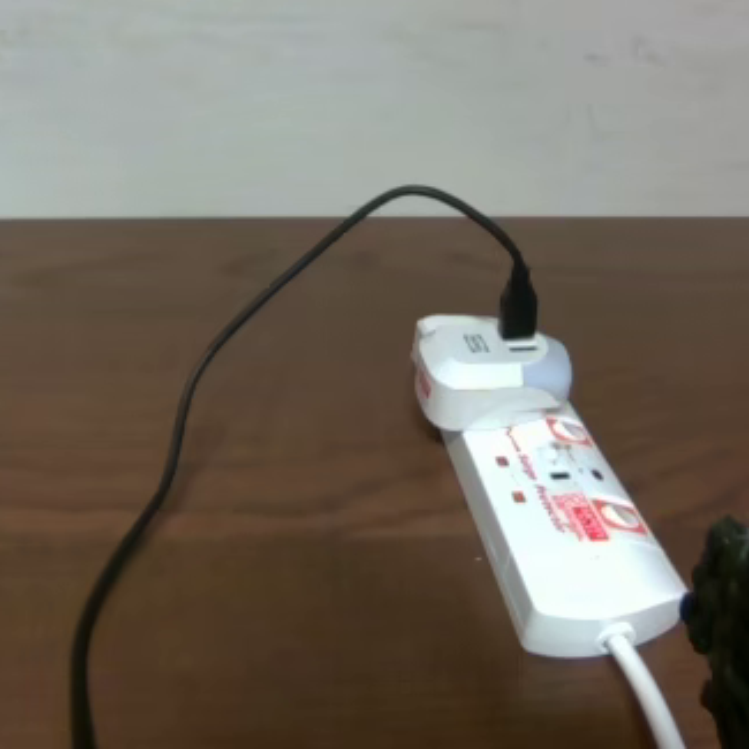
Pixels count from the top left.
Tell me how wide the socket @ [561, 524] is.
6.5 centimetres.
For this image, determine the depth of the socket @ [561, 524].
29.3 centimetres.
